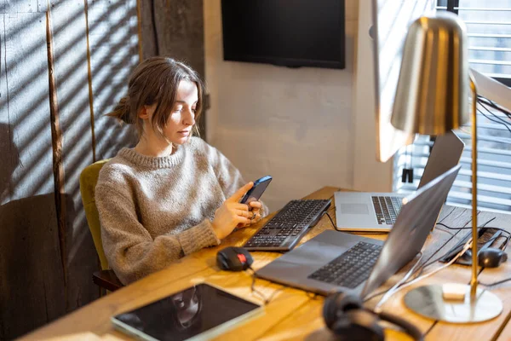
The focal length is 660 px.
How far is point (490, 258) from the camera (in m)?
1.666
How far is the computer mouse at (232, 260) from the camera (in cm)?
164.3
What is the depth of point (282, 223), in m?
1.928
